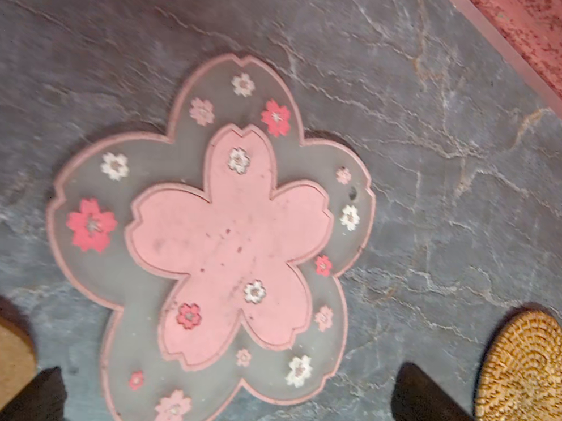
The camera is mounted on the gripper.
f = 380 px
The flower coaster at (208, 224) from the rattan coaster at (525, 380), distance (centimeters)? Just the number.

25.7

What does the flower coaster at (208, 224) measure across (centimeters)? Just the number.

14.7

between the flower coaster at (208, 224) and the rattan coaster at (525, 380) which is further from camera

rattan coaster

